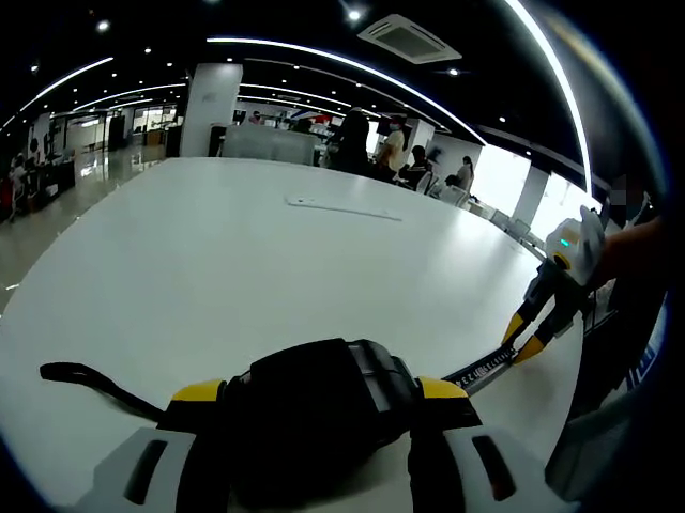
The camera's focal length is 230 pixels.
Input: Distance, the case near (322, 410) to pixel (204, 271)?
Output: approximately 20.0 centimetres
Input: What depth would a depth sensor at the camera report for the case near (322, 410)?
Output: approximately 6.3 centimetres
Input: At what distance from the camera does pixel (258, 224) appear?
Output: approximately 32.0 centimetres
